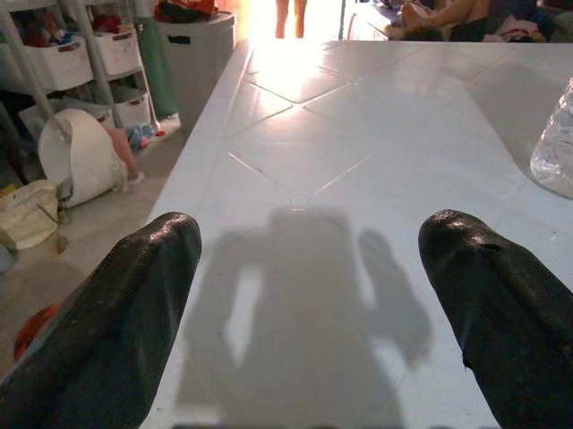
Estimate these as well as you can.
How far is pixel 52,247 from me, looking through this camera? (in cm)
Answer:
Roughly 99.3 cm.
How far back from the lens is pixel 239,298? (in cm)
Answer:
Roughly 17.6 cm.
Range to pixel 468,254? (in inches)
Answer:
Roughly 3.1 in.
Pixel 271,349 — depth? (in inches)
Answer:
Roughly 6.1 in.
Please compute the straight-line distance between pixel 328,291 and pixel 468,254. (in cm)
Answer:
Roughly 10.6 cm.
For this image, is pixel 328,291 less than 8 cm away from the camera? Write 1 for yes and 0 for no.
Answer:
0
